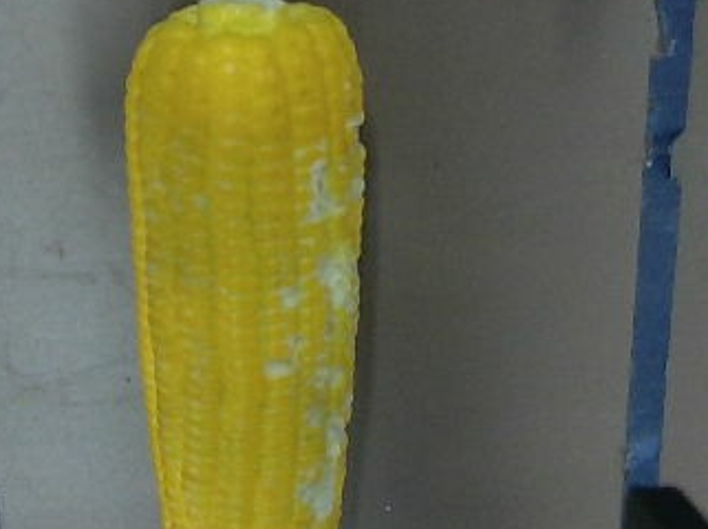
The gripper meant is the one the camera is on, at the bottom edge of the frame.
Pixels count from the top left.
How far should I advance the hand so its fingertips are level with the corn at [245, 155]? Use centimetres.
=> Approx. 4.5 cm.
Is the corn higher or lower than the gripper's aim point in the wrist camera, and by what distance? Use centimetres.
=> You need 5.2 cm up.
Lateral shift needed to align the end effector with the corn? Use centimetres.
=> Probably 0.8 cm left.
